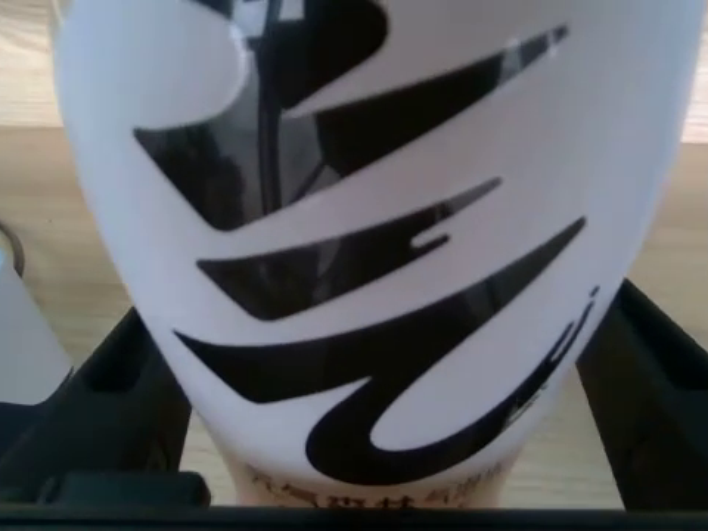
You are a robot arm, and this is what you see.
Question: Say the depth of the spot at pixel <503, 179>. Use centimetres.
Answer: Roughly 5 cm from the viewpoint.

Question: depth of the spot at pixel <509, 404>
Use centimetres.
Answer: 7 cm from the camera.

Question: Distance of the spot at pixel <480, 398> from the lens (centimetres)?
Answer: About 6 cm.

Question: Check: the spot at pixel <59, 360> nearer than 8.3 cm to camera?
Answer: no

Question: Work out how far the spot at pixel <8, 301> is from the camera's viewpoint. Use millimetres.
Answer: The spot at pixel <8, 301> sits about 159 mm away.

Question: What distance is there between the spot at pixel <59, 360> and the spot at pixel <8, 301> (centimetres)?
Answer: ~4 cm

